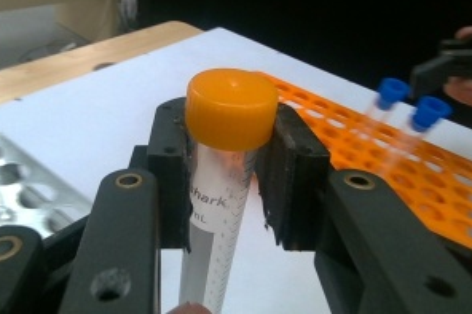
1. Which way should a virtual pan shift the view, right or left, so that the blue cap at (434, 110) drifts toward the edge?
Left
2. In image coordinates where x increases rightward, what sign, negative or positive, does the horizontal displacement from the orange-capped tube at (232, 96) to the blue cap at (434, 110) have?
Positive
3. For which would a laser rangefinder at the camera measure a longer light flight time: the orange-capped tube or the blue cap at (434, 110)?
The blue cap
